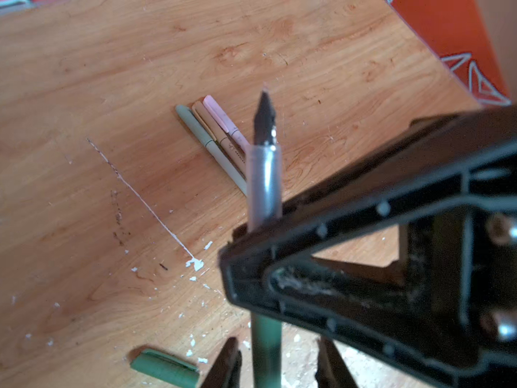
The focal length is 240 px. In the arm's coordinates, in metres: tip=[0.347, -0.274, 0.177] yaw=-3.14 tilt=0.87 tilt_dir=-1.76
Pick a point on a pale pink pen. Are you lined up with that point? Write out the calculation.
Pale pink pen: pixel (211, 106)
Spot straight below the gripper: (272, 350)
Error right in the picture ≈ -0.044 m
Error up in the picture ≈ 0.234 m
Picture right, in the arm's axes = (cos(yaw), sin(yaw)) = (cos(-3.14), sin(-3.14)) = (-1.000, -0.002)
Picture up, in the arm's axes = (-sin(yaw), cos(yaw)) = (0.002, -1.000)
Move = error right · picture right + error up · picture up = -0.044 · (-1.000, -0.002) + 0.234 · (0.002, -1.000) = (0.044, -0.234) m
Goal = tip + move = (0.347, -0.274) + (0.044, -0.234) = (0.391, -0.508) m
Distance to move = √(0.044² + (-0.234)²) = 0.238 m
Lined up (within 0.02 m)? 0.238 ≥ 0.02, so no
